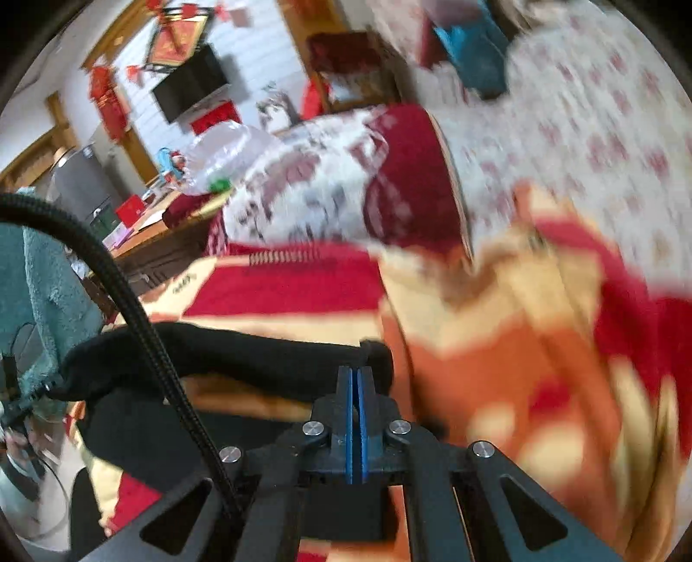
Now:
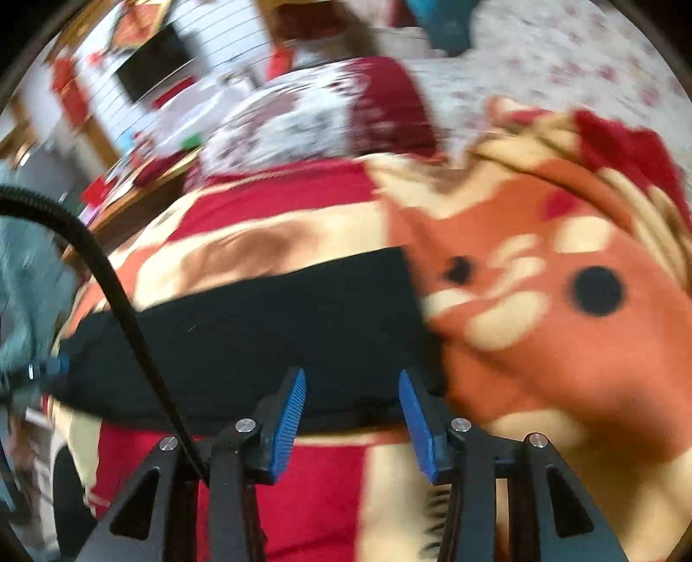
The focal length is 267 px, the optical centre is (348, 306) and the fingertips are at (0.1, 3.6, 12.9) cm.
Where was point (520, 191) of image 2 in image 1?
[522, 351]
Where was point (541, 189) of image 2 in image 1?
[541, 363]
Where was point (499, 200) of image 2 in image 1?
[500, 351]
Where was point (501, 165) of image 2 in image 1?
[512, 299]
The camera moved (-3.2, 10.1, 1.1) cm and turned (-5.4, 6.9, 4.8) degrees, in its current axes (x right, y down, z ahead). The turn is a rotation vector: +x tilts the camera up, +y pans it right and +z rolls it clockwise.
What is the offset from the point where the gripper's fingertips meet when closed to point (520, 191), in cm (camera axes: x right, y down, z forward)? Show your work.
In image 1: (522, 351)
Lens distortion: too large to triangulate
Estimated depth ≈ 16.8 cm
Right of the camera ≈ 14.0 cm
Down from the camera ≈ -9.3 cm
From the fingertips = (right, down, depth) - fingertips = (14.0, -9.3, 16.8) - (0.1, 3.6, 12.9) = (13.9, -12.9, 3.9) cm
Between the fingers? no
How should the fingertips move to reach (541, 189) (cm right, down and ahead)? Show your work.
In image 1: (541, 363)
Lens distortion: too large to triangulate
Estimated depth ≈ 14.4 cm
Right of the camera ≈ 14.2 cm
Down from the camera ≈ -8.7 cm
From the fingertips = (right, down, depth) - fingertips = (14.2, -8.7, 14.4) - (0.1, 3.6, 12.9) = (14.1, -12.3, 1.5) cm
Between the fingers? no
